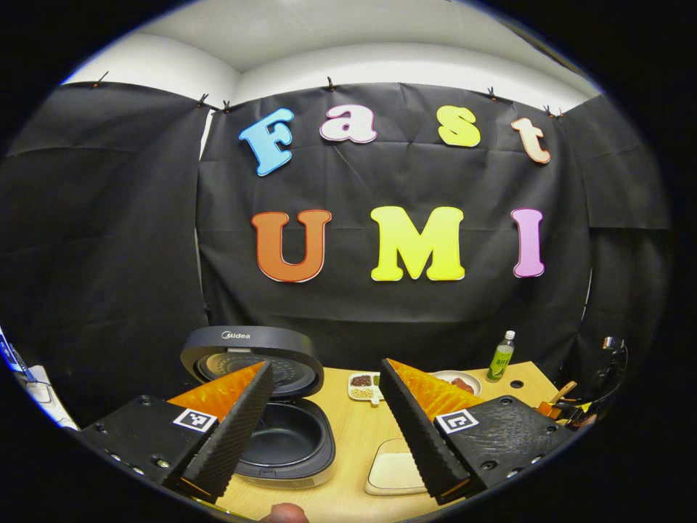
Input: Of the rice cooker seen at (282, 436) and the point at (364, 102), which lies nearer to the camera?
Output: Measured from the camera, the closer of the rice cooker seen at (282, 436) and the point at (364, 102) is the rice cooker seen at (282, 436).
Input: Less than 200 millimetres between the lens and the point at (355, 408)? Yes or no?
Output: No
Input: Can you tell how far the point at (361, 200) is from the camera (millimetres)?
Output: From where the picture was taken, the point at (361, 200) is about 808 millimetres away.
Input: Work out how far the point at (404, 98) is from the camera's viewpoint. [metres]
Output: From the lens, the point at (404, 98) is about 0.731 metres away.
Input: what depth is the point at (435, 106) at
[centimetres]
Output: The camera is separated from the point at (435, 106) by 72.0 centimetres.
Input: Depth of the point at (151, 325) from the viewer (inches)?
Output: Looking through the camera, the point at (151, 325) is about 23.9 inches away.
